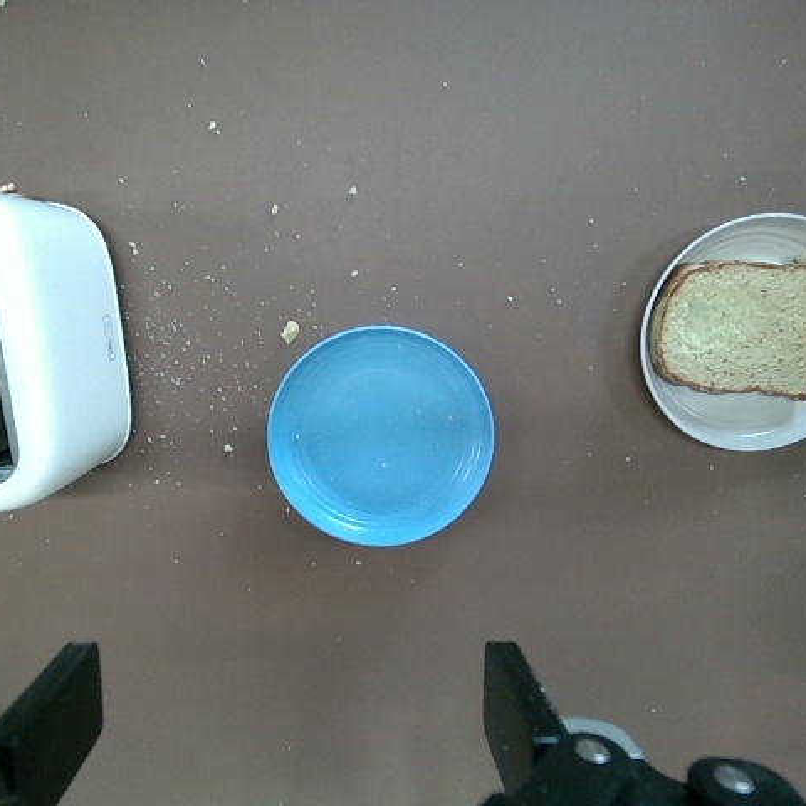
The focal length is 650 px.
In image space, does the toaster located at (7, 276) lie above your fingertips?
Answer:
yes
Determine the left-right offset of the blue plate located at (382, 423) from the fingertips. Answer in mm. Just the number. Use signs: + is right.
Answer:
+50
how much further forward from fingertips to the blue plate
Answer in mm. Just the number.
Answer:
424
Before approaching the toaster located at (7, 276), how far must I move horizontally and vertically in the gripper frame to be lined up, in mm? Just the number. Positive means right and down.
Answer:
-204, -126
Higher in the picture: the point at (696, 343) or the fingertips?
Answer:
the point at (696, 343)
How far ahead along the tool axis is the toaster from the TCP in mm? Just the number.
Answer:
268
